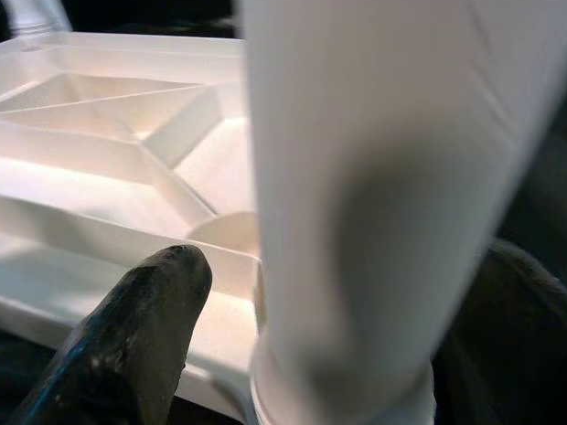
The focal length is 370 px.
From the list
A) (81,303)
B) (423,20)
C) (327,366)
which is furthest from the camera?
(81,303)

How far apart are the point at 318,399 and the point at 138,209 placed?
0.138 metres

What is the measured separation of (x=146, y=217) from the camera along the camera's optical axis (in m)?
0.173

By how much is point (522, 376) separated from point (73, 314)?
133 mm

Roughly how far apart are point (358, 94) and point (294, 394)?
5.6 centimetres

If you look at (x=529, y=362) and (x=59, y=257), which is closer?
(x=529, y=362)

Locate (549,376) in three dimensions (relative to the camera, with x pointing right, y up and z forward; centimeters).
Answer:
(4.6, -2.9, 6.5)

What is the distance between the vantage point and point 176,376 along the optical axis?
0.276 ft

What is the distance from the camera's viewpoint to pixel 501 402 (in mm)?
71

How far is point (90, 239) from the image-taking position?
14.8 cm

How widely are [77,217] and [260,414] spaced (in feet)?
0.346

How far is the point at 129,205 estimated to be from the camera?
181 mm

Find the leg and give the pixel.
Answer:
(375, 177)

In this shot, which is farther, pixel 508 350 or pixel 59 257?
pixel 59 257

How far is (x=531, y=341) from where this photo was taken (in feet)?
0.226

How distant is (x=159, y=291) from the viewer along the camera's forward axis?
0.072 metres

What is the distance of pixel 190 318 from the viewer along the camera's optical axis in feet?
0.295

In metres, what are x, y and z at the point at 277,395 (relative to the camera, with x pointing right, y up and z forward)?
(-0.001, -0.038, 0.076)
